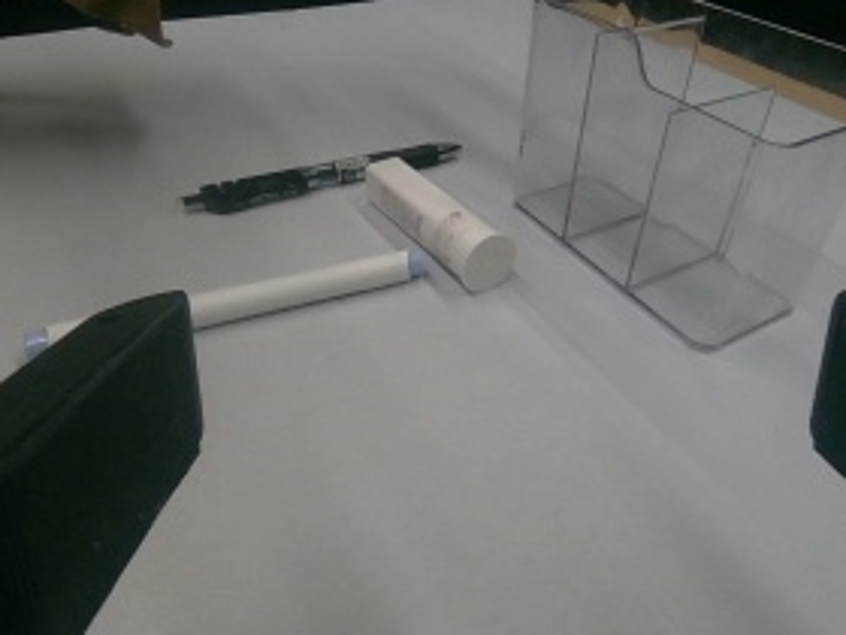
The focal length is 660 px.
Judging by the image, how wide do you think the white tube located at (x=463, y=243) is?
I'd estimate 0.9 inches.
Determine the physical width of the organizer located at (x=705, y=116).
Somewhere near 5.1 inches.
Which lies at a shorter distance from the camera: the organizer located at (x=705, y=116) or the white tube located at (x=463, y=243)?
Looks like the organizer.
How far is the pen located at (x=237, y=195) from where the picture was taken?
Roughly 12.3 inches.
